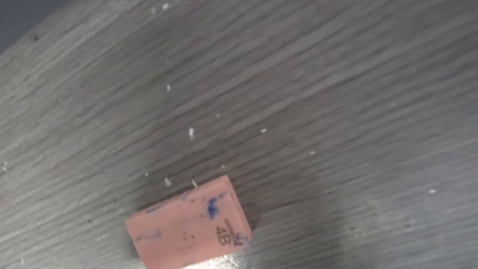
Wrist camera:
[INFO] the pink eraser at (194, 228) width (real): 1.0 inches
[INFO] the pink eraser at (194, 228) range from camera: 3.6 inches
